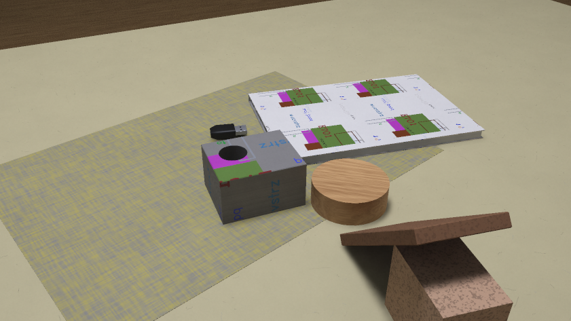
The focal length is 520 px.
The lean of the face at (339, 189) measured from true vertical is 90°.
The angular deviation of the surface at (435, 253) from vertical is 90°.
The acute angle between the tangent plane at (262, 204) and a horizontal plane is 90°.
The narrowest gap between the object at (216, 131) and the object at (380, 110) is 1.7 centimetres.
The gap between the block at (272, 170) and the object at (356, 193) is 0.5 centimetres.
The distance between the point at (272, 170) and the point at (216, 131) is 13.4 centimetres.
